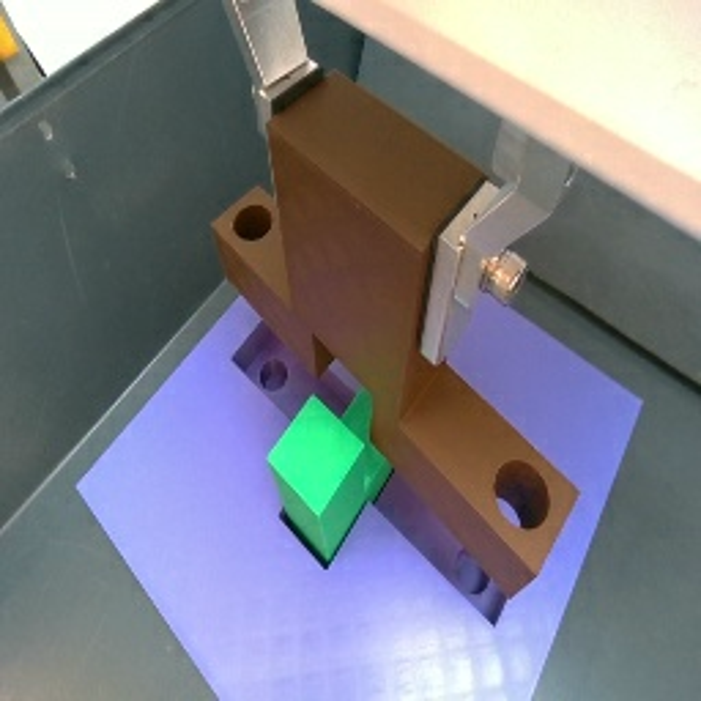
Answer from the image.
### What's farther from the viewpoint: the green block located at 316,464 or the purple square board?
purple square board

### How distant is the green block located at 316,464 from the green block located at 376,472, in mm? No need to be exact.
54

